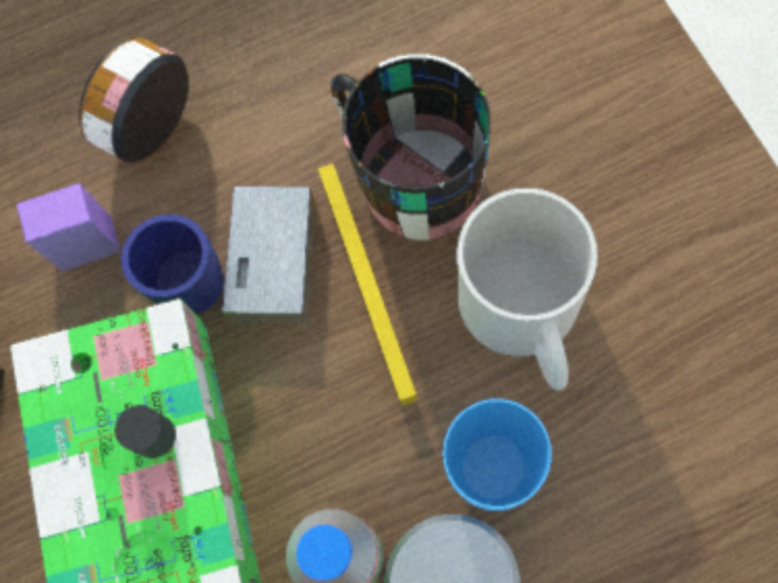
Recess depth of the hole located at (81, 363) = 0.6 inches
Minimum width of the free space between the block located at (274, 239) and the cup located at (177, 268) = 0.2 inches
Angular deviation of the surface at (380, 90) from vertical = 1°
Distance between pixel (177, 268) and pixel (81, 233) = 2.7 inches
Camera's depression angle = 73°
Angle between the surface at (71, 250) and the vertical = 0°
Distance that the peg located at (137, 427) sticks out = 1.3 inches
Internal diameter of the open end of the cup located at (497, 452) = 2.5 inches
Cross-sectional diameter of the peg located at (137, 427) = 1.1 inches
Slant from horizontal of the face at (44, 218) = 0°
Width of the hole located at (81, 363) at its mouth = 0.5 inches
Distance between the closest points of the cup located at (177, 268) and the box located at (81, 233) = 1.1 inches
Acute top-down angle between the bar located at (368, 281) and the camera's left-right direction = 71°
